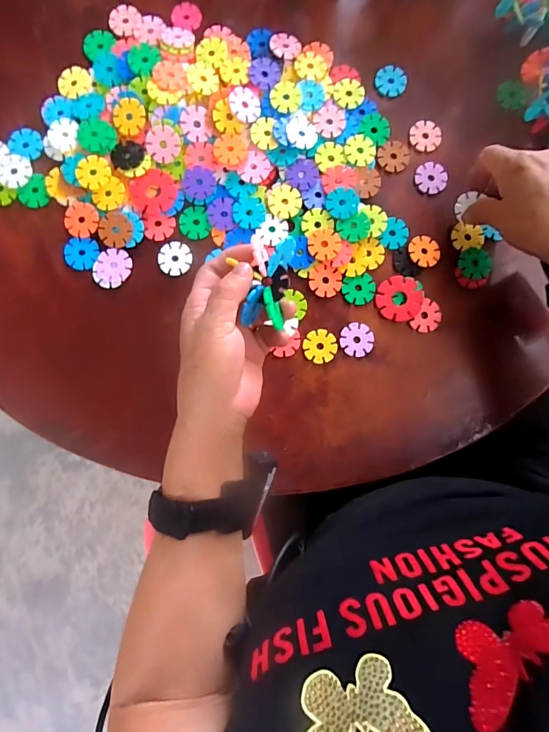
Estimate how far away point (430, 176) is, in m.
0.39
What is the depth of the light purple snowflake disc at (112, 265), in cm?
37.4
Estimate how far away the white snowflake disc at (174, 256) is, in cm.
37.9
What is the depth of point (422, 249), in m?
0.39
